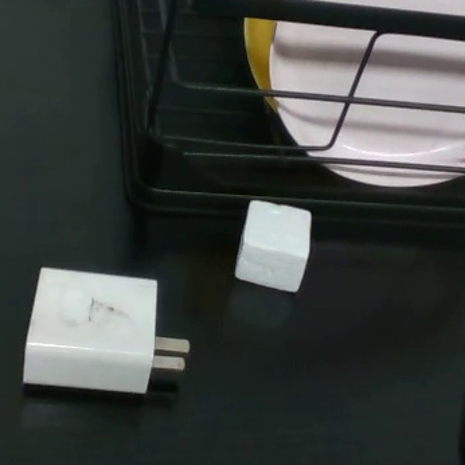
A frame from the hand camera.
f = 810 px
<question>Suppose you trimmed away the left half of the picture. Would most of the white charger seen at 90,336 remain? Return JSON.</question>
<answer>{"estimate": "no"}</answer>
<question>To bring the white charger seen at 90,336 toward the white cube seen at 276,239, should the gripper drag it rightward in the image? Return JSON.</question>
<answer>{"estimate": "yes"}</answer>
